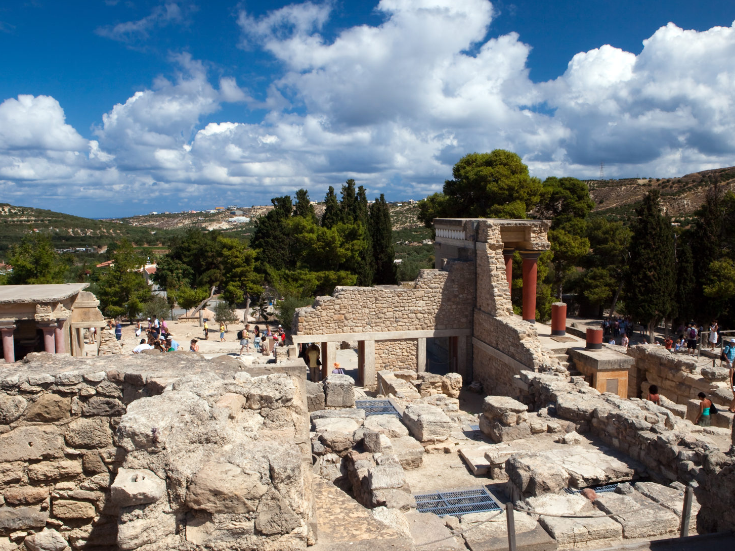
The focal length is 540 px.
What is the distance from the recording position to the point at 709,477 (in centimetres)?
545

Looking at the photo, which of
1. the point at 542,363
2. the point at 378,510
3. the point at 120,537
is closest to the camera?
the point at 120,537

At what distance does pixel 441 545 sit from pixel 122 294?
30.3 meters

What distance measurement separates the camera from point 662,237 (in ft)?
75.8

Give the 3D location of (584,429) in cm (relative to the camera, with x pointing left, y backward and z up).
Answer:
(-381, -946, -271)

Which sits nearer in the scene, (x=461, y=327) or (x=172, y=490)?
(x=172, y=490)

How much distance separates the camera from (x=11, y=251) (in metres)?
26.9

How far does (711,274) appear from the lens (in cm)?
2322

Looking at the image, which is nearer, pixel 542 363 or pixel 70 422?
pixel 70 422

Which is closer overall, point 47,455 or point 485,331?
point 47,455

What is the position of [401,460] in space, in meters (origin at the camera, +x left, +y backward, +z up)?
(-0.52, -8.22, -2.82)

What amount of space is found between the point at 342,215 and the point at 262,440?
103 feet

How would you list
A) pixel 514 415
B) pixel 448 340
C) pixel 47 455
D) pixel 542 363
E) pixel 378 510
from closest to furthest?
pixel 47 455 → pixel 378 510 → pixel 514 415 → pixel 542 363 → pixel 448 340

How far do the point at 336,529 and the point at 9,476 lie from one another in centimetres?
272

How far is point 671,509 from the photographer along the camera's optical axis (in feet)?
19.5

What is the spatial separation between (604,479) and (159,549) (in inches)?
235

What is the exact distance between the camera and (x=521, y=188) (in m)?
25.9

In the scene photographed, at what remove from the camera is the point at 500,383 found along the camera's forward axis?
48.9ft

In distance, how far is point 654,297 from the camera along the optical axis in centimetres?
2292

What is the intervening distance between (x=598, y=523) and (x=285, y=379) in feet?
11.9

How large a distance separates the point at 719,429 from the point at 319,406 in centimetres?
712

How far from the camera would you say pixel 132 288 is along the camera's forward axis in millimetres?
31684

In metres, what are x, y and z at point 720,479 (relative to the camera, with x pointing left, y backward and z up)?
(-3.47, -5.28, -2.01)
